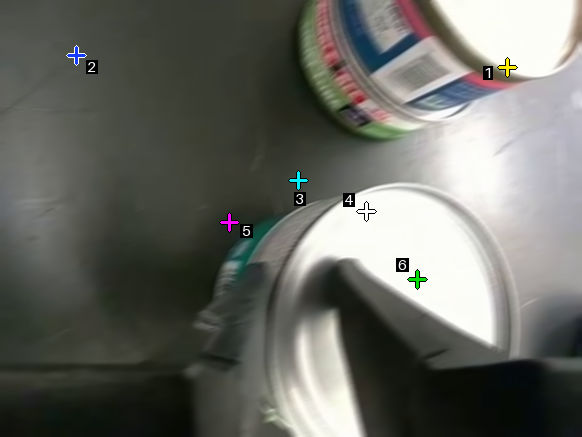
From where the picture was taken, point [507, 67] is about 4.9in away.
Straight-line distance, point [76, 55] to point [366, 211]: 4.7in.
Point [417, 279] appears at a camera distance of 4.9in.
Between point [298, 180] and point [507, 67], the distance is 3.4in.
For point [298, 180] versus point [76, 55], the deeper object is point [298, 180].
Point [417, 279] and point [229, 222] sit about 3.0in from each other.
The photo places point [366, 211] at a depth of 4.7in.
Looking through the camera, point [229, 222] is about 6.3in away.
